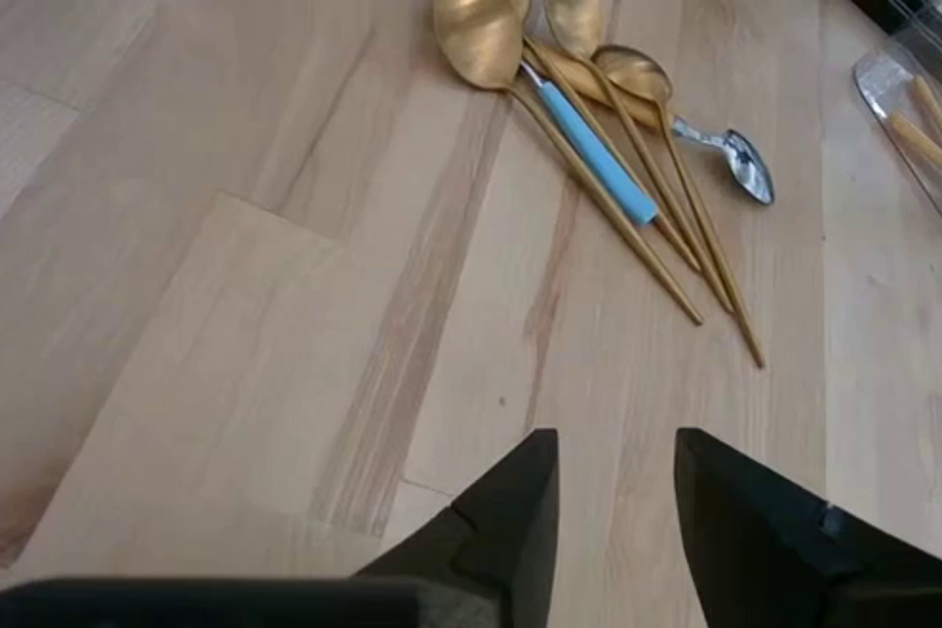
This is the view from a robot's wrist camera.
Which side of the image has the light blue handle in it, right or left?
right
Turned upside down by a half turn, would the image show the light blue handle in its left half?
yes
